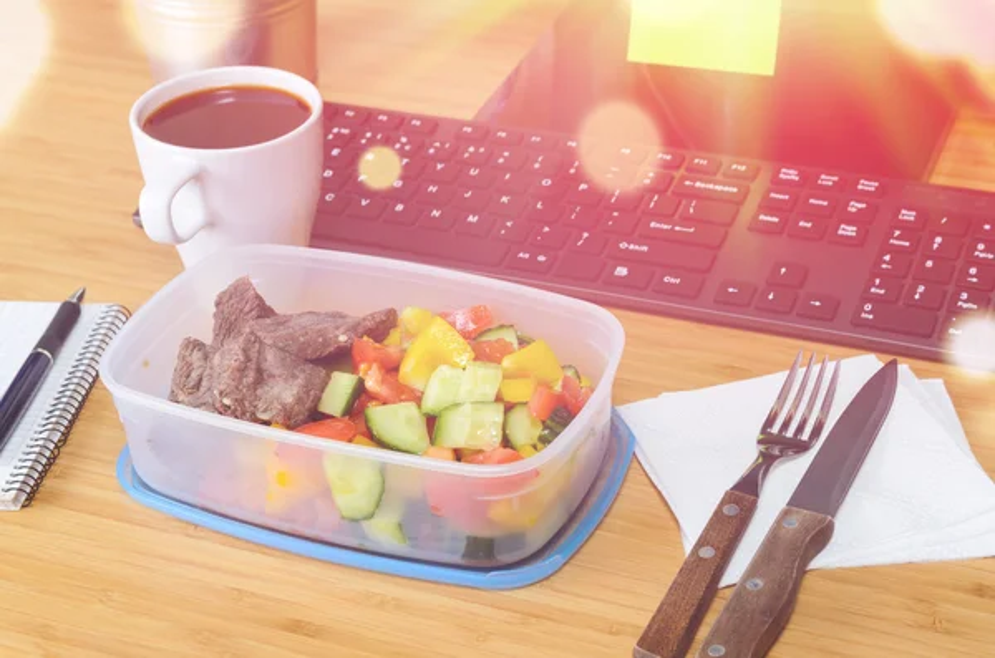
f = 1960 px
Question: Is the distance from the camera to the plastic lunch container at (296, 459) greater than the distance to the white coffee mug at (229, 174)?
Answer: no

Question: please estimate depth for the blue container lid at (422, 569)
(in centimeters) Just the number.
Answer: 79.0

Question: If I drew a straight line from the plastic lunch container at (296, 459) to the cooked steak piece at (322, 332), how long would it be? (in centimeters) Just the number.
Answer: 7.4

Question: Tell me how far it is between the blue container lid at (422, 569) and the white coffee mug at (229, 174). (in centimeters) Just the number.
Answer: 22.7

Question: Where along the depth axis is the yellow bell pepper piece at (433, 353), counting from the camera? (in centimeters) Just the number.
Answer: 81.9

